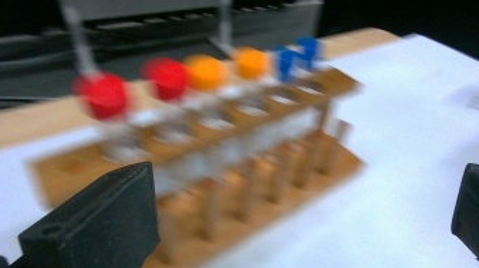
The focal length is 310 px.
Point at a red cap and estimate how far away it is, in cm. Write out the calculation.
Location: (165, 71)
Opposite edges: (147, 79), (188, 79)
Apparent span = 188 - 147 = 41 px
Physical span ≈ 2.0 cm
Depth = focal length * physical span / apparent span = 310 * 2.0 / 41 = 15.1 cm
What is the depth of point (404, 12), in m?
1.234
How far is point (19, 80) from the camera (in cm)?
140.6
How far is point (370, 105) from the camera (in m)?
0.409
